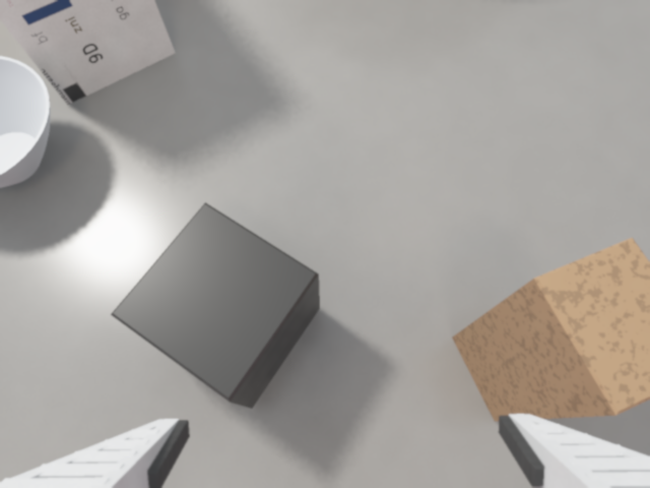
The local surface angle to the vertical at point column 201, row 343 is 90 deg.
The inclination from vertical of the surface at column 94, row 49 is 0 deg.
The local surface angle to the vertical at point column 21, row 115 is 36 deg.
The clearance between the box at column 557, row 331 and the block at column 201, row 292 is 66 millimeters.
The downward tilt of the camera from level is 68 deg.
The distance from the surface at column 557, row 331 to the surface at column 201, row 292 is 122 millimeters.
